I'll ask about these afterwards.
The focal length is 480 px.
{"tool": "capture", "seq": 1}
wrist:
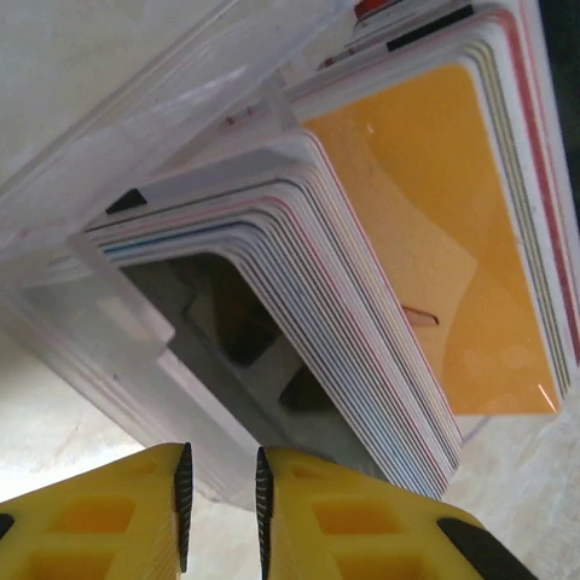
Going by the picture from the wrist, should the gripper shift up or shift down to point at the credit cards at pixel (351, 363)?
Up
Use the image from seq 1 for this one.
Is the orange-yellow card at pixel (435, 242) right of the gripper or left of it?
Right
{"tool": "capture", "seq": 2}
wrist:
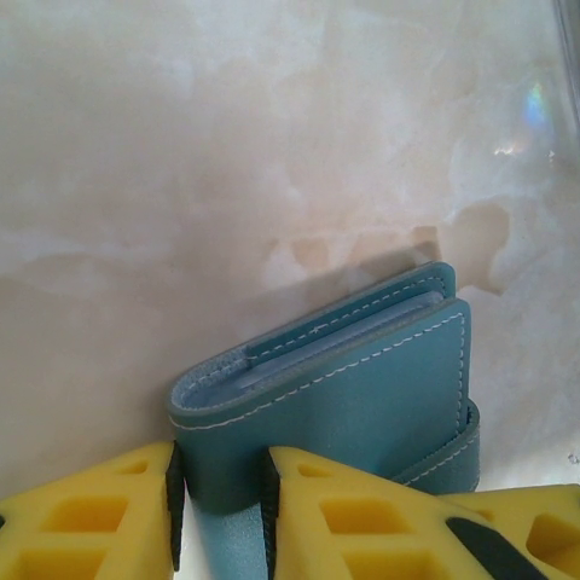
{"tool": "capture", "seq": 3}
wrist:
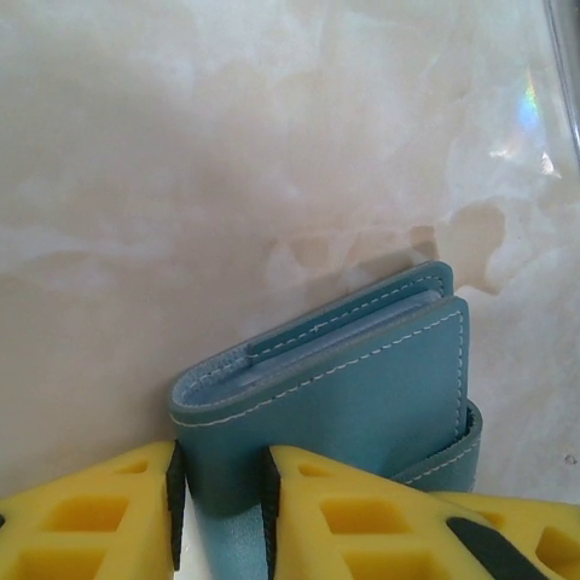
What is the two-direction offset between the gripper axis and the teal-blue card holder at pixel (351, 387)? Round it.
0.03 m to the right; 0.01 m up
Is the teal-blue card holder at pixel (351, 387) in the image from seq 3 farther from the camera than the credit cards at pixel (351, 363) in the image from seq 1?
Yes
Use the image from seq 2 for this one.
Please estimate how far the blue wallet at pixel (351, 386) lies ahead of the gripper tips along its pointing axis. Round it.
0.01 m
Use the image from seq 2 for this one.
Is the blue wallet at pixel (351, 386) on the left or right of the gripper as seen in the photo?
Right
